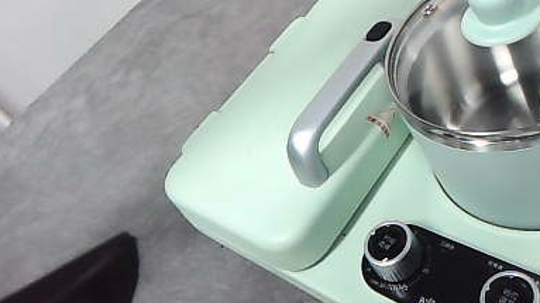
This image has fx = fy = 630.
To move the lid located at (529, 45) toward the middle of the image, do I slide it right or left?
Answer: Left
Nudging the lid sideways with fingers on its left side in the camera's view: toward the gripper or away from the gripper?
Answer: Away from the gripper
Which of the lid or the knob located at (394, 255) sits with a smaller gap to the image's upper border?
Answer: The lid
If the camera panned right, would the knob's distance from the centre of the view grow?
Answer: No
